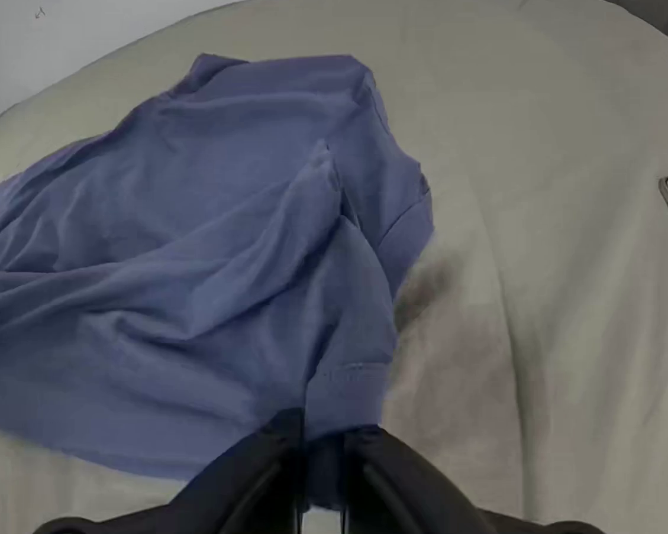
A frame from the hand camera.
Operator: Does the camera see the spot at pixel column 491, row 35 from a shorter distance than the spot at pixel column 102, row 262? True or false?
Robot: false
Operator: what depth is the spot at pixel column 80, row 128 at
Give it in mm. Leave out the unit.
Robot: 390
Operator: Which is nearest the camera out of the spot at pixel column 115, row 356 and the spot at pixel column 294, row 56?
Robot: spot at pixel column 115, row 356
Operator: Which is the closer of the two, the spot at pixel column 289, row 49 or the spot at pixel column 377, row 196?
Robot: spot at pixel column 377, row 196
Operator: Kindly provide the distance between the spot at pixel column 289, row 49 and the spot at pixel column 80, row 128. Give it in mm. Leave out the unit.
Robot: 337
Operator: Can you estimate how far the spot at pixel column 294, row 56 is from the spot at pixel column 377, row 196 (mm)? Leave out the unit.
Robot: 271
